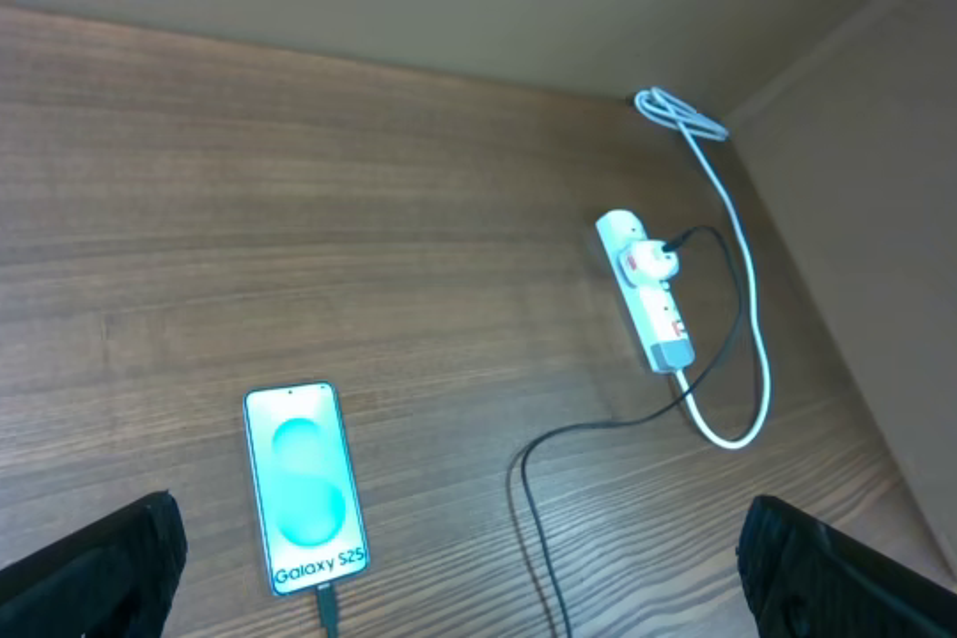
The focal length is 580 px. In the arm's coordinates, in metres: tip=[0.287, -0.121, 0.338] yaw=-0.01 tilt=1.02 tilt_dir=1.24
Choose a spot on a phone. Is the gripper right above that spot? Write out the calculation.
Phone: at (314, 537)
Spot straight below the gripper: (219, 596)
Offset right in the image ≈ 0.056 m
Offset up in the image ≈ 0.040 m
Image right, in the arm's axes = (cos(yaw), sin(yaw)) = (cos(-0.01), sin(-0.01)) = (1.000, -0.010)
Image up, in the arm's axes = (-sin(yaw), cos(yaw)) = (0.010, 1.000)
Move = offset right * image right + offset up * image up = 0.056 * (1.000, -0.010) + 0.040 * (0.010, 1.000) = (0.056, 0.039) m
Goal = tip + move = (0.287, -0.121) + (0.056, 0.039) = (0.343, -0.082) m
Length of the move = sqrt(0.056^2 + 0.039^2) = 0.068 m
Lined up (within 0.02 m)? 0.068 >= 0.02, so no
